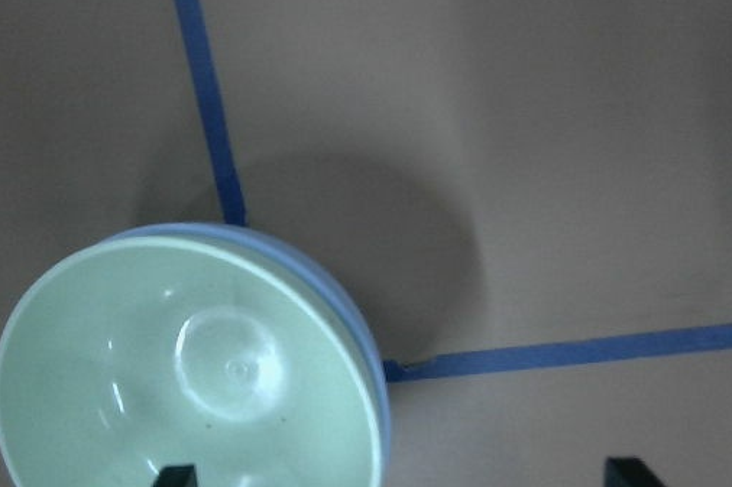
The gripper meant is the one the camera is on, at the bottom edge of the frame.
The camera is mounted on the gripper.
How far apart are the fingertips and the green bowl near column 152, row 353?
14.5 cm.
